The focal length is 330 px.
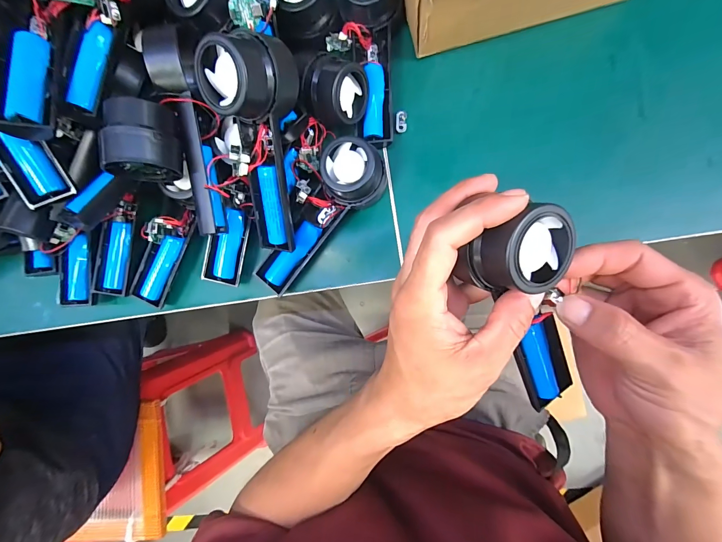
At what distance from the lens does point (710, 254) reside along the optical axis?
89.1cm

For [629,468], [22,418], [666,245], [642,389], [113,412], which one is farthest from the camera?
[666,245]

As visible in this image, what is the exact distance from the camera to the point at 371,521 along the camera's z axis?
25.9 centimetres

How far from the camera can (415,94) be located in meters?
0.324

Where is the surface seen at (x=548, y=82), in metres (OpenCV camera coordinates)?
(0.178, -0.178, 0.311)

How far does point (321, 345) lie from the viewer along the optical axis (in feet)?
1.574

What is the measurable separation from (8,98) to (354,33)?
0.269 meters

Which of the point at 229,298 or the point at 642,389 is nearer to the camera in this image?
the point at 642,389

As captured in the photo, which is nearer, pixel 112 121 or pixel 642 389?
pixel 642 389

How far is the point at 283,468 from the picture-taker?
275 millimetres

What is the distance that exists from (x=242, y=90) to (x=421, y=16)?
0.167m

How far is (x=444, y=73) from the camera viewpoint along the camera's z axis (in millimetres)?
321

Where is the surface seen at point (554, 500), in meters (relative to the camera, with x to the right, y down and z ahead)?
(0.208, 0.247, 0.354)

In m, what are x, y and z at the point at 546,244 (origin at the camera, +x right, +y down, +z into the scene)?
(0.105, -0.015, 0.185)

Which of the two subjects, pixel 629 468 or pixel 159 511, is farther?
pixel 159 511

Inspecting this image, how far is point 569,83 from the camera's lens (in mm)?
309

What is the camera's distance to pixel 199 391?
105.1 centimetres

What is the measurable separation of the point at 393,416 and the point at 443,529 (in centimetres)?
11.7

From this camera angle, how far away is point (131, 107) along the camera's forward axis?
0.246 meters

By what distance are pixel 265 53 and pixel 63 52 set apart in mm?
159

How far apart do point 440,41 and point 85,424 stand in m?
0.696

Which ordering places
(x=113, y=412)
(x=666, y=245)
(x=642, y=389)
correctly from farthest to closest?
(x=666, y=245), (x=113, y=412), (x=642, y=389)

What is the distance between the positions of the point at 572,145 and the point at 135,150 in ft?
1.221
